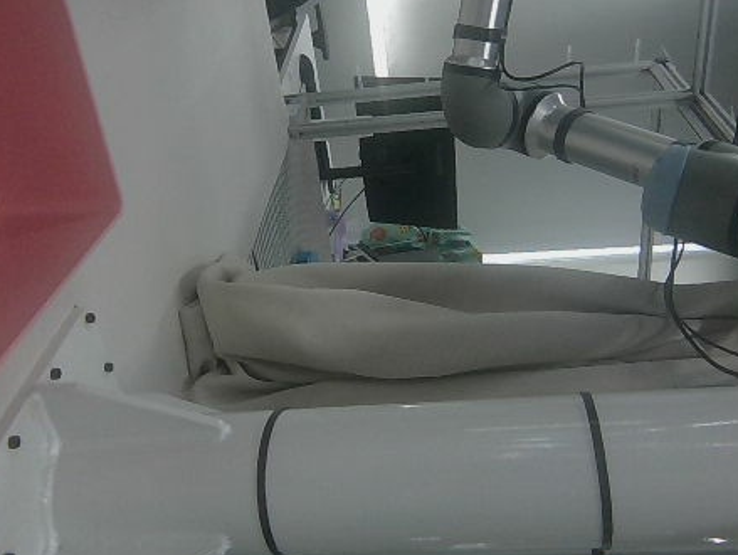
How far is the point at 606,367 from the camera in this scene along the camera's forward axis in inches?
40.10

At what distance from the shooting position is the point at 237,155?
1330 millimetres

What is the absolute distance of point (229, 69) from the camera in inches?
51.89

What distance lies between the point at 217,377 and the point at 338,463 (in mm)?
428

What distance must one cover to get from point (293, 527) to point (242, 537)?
0.04 m

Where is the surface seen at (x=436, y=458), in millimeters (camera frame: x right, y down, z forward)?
(52, 139, 603)

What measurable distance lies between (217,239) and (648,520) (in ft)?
2.57

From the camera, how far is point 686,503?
57.8 cm

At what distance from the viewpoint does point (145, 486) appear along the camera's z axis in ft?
2.05

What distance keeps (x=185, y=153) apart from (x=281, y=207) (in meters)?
0.60

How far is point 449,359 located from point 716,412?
42.3 cm

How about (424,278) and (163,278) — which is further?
(424,278)

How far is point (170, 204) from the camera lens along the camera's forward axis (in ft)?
3.25

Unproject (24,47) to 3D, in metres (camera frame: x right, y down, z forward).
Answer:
(-0.245, -0.163, 0.545)

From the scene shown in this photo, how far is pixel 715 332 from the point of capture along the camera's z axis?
3.353 ft

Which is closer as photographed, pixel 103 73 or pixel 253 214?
pixel 103 73

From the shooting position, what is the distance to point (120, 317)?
821 millimetres

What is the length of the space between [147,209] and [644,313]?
0.67 metres

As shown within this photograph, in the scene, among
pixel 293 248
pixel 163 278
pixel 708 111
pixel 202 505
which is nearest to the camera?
pixel 202 505

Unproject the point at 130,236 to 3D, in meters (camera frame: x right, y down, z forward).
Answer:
(-0.268, -0.046, 0.865)

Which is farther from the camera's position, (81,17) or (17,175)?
(81,17)

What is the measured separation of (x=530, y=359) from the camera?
1013mm

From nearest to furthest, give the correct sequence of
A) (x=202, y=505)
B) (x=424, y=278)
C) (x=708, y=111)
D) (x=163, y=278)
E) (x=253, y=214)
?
(x=202, y=505), (x=163, y=278), (x=424, y=278), (x=253, y=214), (x=708, y=111)
